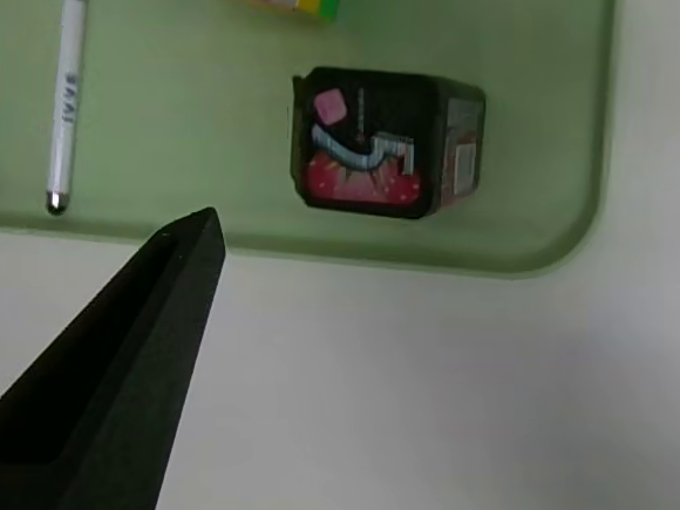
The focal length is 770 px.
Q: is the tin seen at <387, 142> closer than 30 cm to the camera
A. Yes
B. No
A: A.
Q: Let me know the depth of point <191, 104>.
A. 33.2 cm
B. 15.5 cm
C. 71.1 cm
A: A.
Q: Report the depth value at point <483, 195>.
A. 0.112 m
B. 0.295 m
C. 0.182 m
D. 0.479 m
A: B.
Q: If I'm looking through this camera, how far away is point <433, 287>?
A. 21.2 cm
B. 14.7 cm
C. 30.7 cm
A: C.
